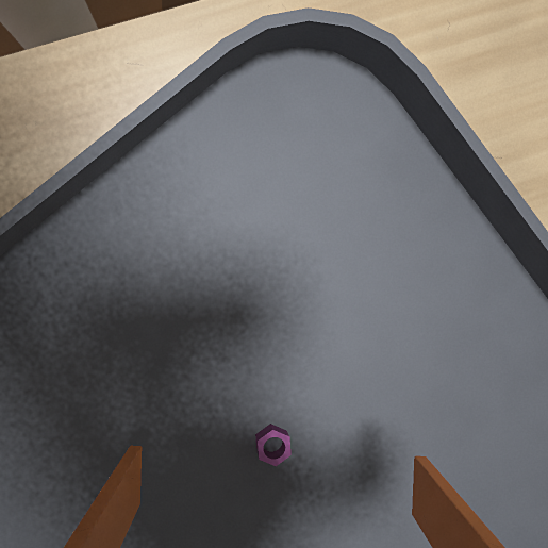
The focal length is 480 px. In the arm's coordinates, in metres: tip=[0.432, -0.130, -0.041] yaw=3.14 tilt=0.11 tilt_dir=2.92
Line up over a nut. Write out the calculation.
Nut: pixel (278, 453)
Where the gripper would land: (260, 429)
Error right in the image ≈ 0.007 m
Error up in the image ≈ -0.009 m
Image right, in the arm's axes = (cos(yaw), sin(yaw)) = (cos(3.14), sin(3.14)) = (-1.000, 0.002)
Image up, in the arm's axes = (-sin(yaw), cos(yaw)) = (-0.002, -1.000)
Move = error right × image right + error up × image up = 0.007 × (-1.000, 0.002) + (-0.009) × (-0.002, -1.000) = (-0.007, 0.009) m
Target = tip + move = (0.432, -0.130) + (-0.007, 0.009) = (0.425, -0.121) m
Length of the move = √((-0.007)² + 0.009²) = 0.011 m
Already lined up (within 0.02 m)? 0.011 < 0.02, so yes
